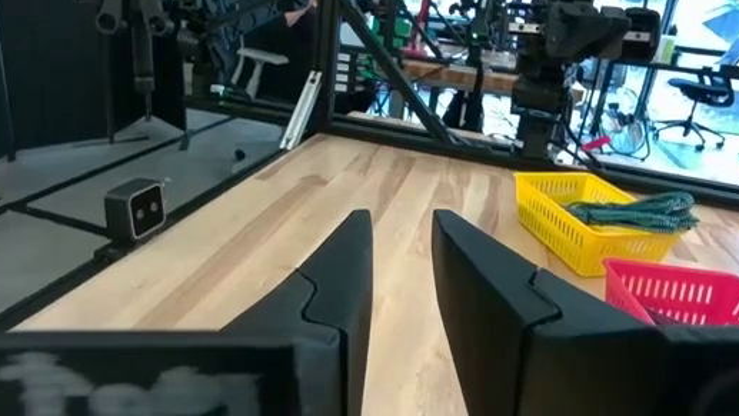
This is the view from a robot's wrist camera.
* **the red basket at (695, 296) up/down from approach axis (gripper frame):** 18 centimetres down.
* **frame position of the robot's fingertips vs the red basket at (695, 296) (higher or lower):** Higher.
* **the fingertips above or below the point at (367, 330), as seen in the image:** Above.
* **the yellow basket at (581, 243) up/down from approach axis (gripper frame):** 18 centimetres down.
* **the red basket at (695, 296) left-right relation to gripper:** Right.
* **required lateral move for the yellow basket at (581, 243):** Right.
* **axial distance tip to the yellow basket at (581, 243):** 29 centimetres.
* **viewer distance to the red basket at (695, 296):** 38 centimetres.
